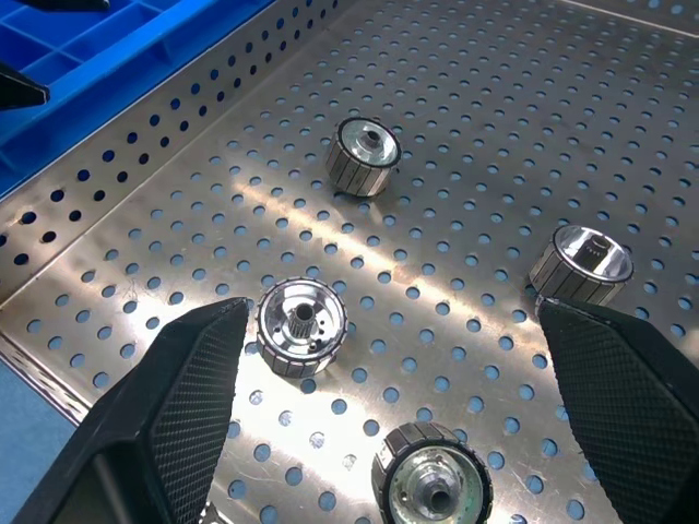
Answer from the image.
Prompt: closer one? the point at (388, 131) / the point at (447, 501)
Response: The point at (447, 501)

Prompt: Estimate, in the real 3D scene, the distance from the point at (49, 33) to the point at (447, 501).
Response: 348 mm

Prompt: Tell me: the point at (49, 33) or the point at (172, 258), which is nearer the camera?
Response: The point at (172, 258)

